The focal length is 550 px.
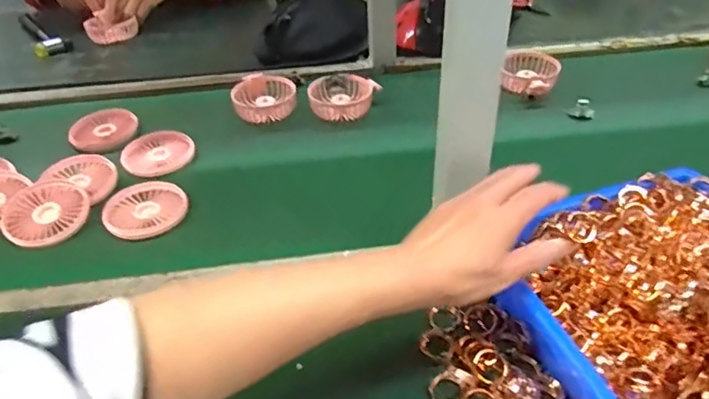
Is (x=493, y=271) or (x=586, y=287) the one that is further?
(x=586, y=287)

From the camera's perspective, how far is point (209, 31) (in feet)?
3.435

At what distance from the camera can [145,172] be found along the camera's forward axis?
679 millimetres

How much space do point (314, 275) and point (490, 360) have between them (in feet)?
0.565

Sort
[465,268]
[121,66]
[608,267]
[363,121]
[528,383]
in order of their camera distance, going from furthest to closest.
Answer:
[121,66] > [363,121] > [608,267] > [528,383] > [465,268]

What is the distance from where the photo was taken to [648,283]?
0.433 m

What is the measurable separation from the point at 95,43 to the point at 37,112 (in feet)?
0.819

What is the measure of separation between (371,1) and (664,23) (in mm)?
583

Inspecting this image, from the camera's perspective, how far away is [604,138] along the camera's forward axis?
71.9cm

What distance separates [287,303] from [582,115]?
56.3 centimetres

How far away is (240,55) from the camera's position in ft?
3.560

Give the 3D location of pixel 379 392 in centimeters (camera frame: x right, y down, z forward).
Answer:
(2.0, 15.3, 43.5)

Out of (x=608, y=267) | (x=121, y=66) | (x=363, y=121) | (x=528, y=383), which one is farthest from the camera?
(x=121, y=66)

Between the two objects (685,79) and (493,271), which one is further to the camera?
(685,79)

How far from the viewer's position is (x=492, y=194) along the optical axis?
402mm

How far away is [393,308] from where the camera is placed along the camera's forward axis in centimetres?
35.2

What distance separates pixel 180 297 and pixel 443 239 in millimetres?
176

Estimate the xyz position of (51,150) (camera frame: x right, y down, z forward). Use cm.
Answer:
(-41.3, -6.7, 75.3)

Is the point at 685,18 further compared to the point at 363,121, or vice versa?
the point at 685,18

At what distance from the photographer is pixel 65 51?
987mm

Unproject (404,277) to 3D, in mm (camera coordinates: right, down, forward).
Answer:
(32, 51, 357)

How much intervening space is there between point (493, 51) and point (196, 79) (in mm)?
591

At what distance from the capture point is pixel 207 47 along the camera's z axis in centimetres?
104.0
